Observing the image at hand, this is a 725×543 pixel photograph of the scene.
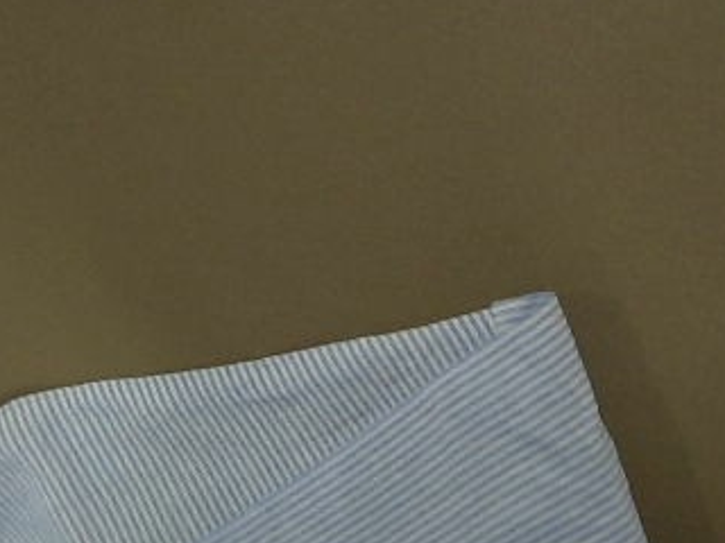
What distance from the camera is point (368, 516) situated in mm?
278

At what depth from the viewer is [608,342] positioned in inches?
10.60

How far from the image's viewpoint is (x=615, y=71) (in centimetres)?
26.6

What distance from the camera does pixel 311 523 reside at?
282 mm

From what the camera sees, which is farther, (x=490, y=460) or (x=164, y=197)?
(x=164, y=197)

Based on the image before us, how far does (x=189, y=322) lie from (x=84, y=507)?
0.063 metres

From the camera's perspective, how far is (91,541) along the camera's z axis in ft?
0.967

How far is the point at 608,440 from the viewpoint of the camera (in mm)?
261

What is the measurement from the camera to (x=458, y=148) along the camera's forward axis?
0.897 ft

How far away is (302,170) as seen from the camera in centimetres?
28.1

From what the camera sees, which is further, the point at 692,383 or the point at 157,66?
the point at 157,66

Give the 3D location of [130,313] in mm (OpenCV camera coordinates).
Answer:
(-66, 12, 293)

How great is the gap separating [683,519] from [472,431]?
0.057 m

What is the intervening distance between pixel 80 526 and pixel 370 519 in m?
0.086

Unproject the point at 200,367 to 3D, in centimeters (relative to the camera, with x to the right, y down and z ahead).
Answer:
(-4.5, 2.7, 28.9)

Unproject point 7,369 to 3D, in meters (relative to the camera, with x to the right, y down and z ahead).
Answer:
(-0.104, 0.029, 0.302)

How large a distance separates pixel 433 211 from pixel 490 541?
0.086 m

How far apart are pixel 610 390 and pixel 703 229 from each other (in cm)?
4.6

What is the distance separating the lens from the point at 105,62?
0.957 feet

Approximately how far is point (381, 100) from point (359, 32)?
0.019 meters
